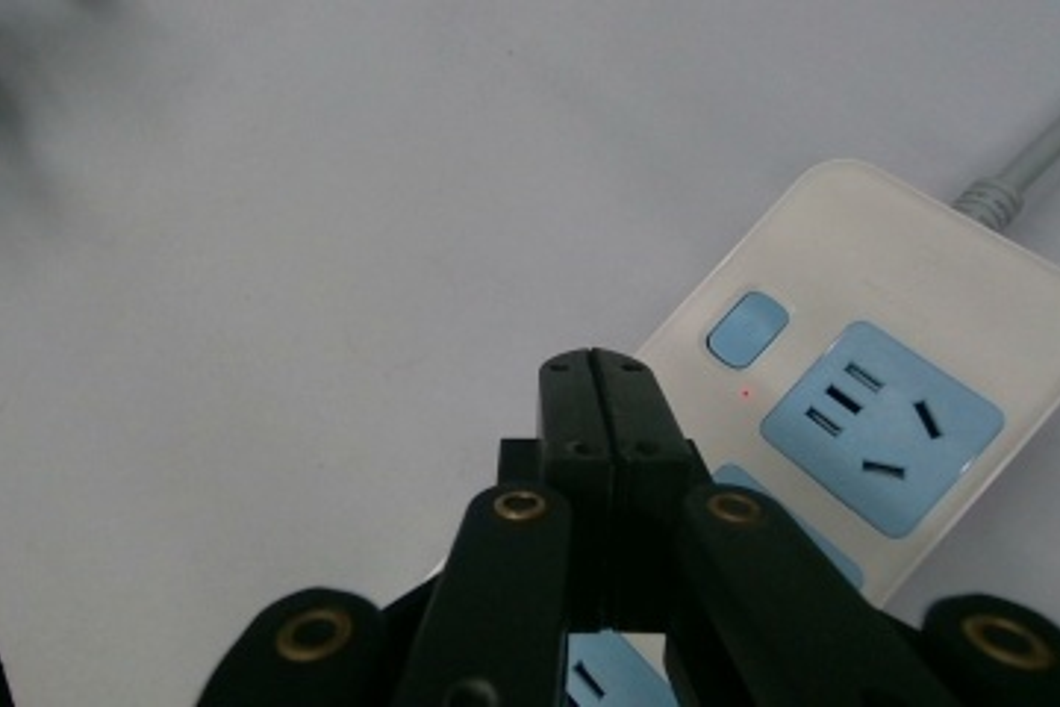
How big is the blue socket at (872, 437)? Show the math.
Physical size ~ 3.3 cm
Edge pixels: (828, 491), (931, 367)
Size in the image = sqrt((931 - 828)**2 + (491 - 367)**2) = 161 px
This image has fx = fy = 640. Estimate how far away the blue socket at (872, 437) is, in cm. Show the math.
Distance = focal length * physical size / size in the image = 640 * 3.3 / 161 = 13.1 cm
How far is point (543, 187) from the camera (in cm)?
20.1
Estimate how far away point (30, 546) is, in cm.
21.6
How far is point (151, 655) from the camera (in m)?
0.190
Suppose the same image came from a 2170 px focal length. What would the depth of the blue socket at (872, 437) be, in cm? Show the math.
Distance = focal length * physical size / size in the image = 2170 * 3.3 / 161 = 44.5 cm
